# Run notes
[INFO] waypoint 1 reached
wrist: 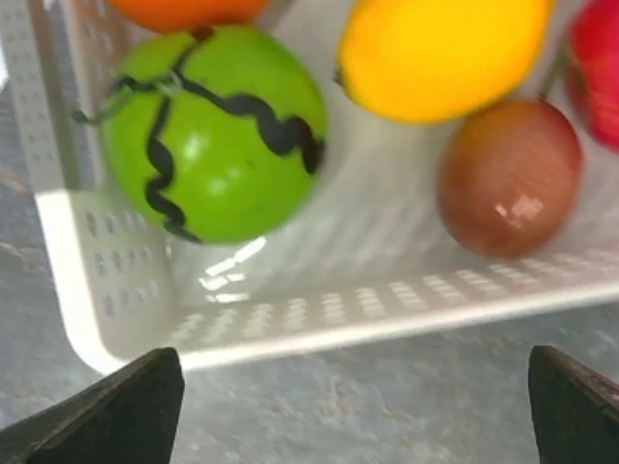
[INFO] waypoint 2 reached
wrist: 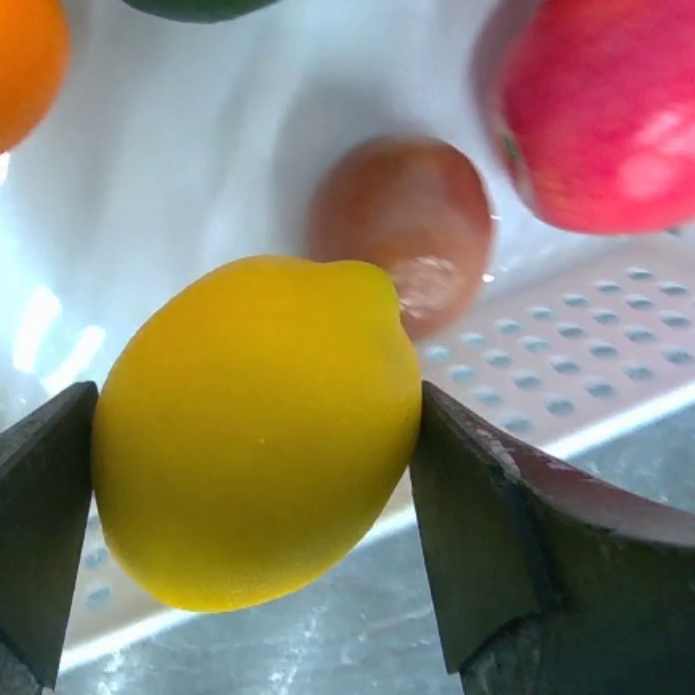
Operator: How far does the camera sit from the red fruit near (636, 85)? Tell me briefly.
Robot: Roughly 15.7 centimetres.
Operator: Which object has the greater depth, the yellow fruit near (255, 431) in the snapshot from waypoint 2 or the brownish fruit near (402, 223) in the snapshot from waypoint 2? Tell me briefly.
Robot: The brownish fruit is the farther one.
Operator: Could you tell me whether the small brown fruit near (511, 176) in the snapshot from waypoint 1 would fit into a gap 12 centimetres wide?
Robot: yes
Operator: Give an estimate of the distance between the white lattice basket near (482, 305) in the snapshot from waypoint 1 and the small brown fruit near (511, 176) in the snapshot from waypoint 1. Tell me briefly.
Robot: Around 5.6 centimetres, point to point.
